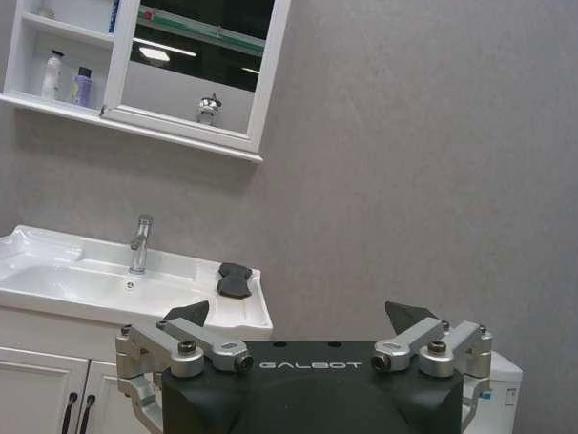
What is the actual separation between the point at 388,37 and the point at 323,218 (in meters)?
0.66

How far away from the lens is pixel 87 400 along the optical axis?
0.79 m

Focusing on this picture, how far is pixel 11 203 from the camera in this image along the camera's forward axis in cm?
113.9

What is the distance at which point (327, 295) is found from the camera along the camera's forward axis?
4.397ft

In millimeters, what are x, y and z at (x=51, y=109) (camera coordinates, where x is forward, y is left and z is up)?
(1028, 675, 307)

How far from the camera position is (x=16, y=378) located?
768mm

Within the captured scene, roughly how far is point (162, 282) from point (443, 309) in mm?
1029

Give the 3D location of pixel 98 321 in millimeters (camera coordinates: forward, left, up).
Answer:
(783, 414, -228)

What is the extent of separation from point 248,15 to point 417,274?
1.05 metres

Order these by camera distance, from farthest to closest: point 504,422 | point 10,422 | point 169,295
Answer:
point 504,422, point 169,295, point 10,422

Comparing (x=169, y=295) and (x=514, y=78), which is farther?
(x=514, y=78)

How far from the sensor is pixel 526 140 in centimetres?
139.6

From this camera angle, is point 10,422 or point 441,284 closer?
point 10,422

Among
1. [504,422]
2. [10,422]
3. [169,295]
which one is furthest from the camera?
[504,422]

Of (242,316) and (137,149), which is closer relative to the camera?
(242,316)

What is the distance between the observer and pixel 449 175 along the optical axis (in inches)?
53.67

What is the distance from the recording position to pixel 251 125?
1.13m

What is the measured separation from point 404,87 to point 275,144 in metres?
0.50

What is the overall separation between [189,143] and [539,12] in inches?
51.91

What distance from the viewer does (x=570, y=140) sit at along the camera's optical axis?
1.42 m

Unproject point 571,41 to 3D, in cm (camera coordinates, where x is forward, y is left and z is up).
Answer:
(137.6, -103.0, 63.9)

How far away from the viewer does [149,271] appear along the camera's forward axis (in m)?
1.19

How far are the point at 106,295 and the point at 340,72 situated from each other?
1.03m
